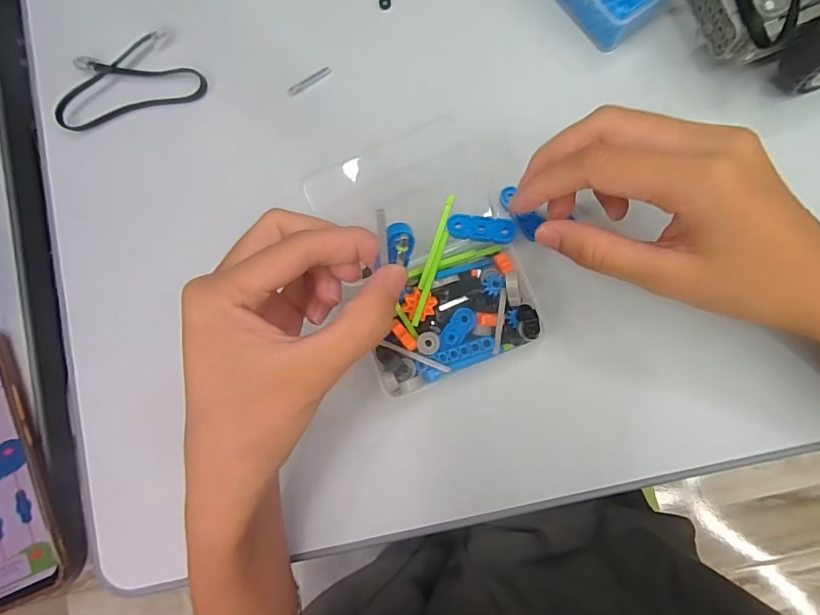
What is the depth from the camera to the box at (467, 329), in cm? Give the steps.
Opposite edges: (373, 352), (528, 287)
Actual size parallel to the image plane ≈ 9.5 cm
Apparent size = √((528 - 373)² + (352 - 287)²) = 168 px
Focal length ≈ 460 px
Distance from the camera = focal length · actual size / apparent size = 460 · 9.5 / 168 = 26.0 cm
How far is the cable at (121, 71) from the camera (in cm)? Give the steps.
Opposite edges: (55, 118), (205, 77)
Actual size parallel to the image plane ≈ 10.4 cm
Apparent size = √((205 - 55)² + (118 - 77)²) = 156 px
Distance from the camera = focal length · actual size / apparent size = 460 · 10.4 / 156 = 30.7 cm
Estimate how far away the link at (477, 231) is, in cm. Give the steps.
Opposite edges: (446, 224), (517, 232)
Actual size parallel to the image plane ≈ 3.9 cm
Apparent size = √((517 - 446)² + (232 - 224)²) = 71 px
Distance from the camera = focal length · actual size / apparent size = 460 · 3.9 / 71 = 25.3 cm
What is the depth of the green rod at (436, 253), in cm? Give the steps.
Opposite edges: (454, 196), (412, 325)
Actual size parallel to the image plane ≈ 7.3 cm
Apparent size = √((454 - 412)² + (325 - 196)²) = 136 px
Distance from the camera = focal length · actual size / apparent size = 460 · 7.3 / 136 = 24.7 cm
